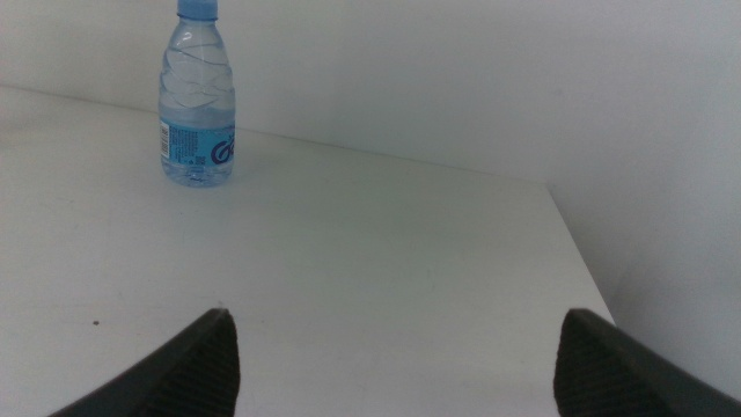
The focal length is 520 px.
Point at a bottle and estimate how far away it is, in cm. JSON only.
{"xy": [197, 88], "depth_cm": 45.7}
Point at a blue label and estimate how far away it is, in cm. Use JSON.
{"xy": [193, 146], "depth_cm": 48.1}
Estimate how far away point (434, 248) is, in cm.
48.6
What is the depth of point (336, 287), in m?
0.41
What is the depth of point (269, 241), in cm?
44.2
